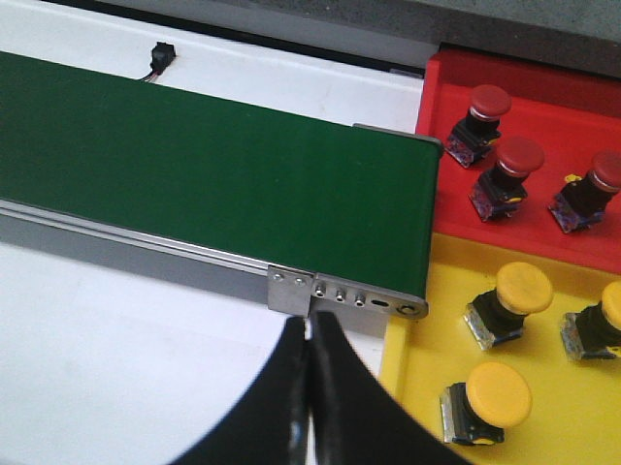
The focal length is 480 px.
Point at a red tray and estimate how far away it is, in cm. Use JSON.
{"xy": [568, 110], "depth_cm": 53.6}
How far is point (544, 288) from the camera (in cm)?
32.3
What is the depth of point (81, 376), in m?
0.349
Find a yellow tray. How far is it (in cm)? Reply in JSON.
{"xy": [432, 353], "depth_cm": 37.2}
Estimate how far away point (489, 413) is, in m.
0.276
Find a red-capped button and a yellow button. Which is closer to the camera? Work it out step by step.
Red-capped button: pixel (490, 101), depth ≈ 42.7 cm
Yellow button: pixel (497, 389), depth ≈ 28.3 cm
Comparison: 28.3 < 42.7
Closer to the camera: yellow button
